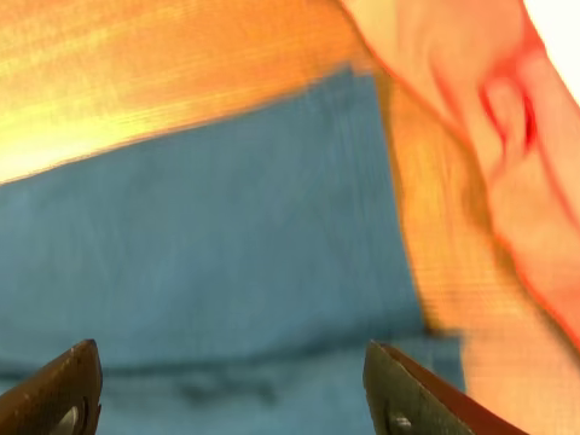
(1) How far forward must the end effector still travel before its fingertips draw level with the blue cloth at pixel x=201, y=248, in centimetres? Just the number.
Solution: 14.3
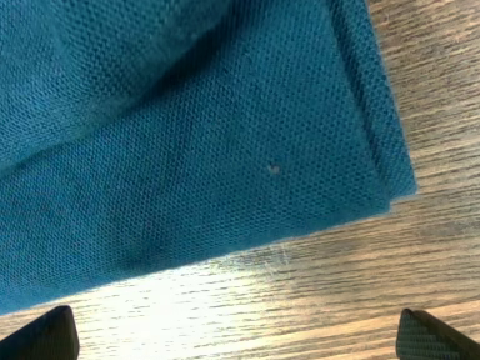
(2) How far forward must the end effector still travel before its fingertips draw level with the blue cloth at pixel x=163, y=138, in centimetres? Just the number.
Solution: 2.0
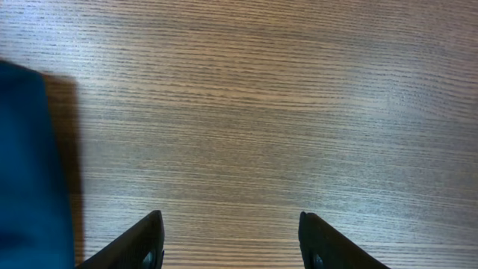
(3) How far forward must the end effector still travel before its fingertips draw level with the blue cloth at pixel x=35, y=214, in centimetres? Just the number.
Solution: 7.2
